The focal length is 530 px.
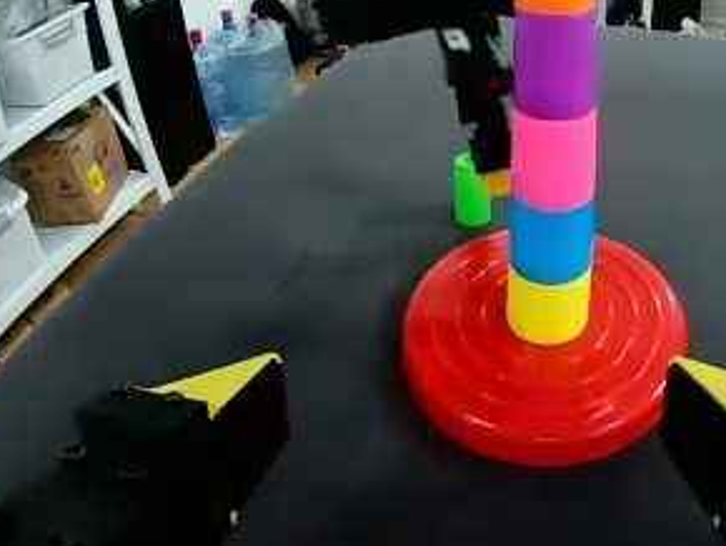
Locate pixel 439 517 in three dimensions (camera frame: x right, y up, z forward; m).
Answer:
(0.032, -0.124, 0.244)

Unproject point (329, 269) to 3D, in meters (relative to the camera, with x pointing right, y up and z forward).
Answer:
(-0.025, 0.002, 0.393)

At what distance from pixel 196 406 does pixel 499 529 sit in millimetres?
200

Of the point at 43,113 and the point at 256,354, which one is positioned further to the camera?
the point at 43,113

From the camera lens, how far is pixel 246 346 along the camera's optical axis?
0.348 metres

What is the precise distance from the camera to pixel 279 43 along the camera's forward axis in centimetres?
195.9

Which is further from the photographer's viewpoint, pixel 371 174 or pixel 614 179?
pixel 371 174

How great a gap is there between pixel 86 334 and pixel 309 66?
2.444 metres

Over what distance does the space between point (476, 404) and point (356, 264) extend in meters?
0.163

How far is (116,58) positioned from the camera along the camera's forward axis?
139.7 cm

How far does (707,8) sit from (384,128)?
236.8cm

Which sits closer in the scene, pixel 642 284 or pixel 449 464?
pixel 449 464

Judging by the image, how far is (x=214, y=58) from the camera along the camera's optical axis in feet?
6.355

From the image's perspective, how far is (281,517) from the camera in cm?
25.7

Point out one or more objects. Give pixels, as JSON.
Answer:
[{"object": "green cylinder", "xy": [469, 194]}]

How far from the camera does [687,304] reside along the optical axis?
303 mm

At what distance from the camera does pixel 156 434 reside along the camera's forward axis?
0.253 ft

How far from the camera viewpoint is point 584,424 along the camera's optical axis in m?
0.240
